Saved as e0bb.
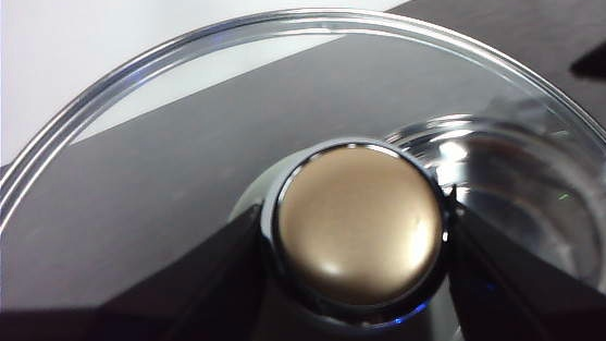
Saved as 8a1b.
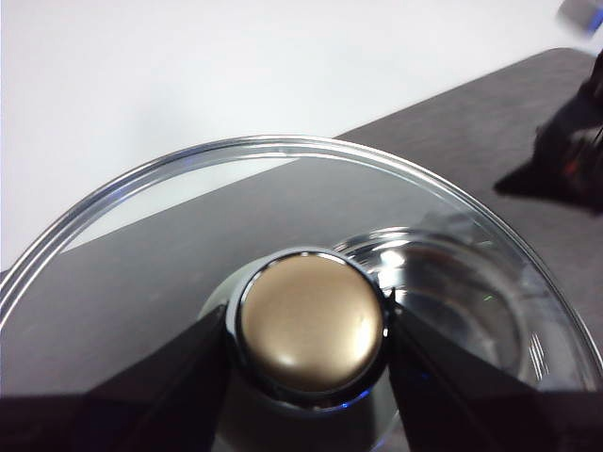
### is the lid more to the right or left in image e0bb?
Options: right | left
left

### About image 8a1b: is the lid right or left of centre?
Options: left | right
left

